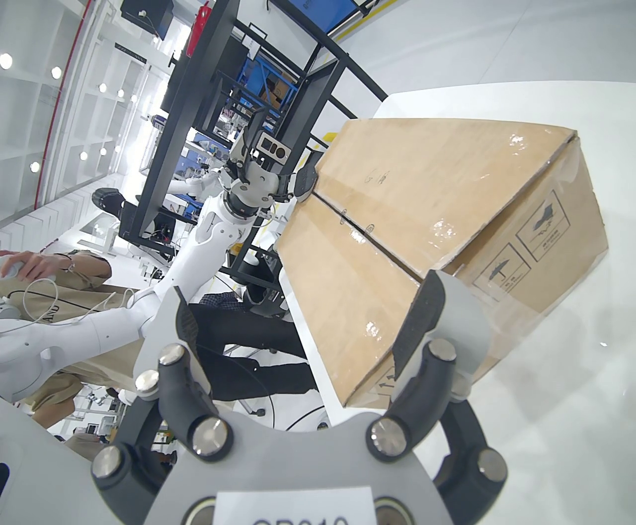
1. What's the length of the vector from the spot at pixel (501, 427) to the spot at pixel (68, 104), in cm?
about 564.7 cm
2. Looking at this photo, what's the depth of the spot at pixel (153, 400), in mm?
about 76 mm
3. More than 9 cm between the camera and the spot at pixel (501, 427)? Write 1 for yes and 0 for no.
1
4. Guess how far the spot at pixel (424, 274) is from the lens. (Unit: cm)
about 16.5 cm
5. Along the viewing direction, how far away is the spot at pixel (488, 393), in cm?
about 24.5 cm
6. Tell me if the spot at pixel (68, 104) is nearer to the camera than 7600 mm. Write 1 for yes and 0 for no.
1
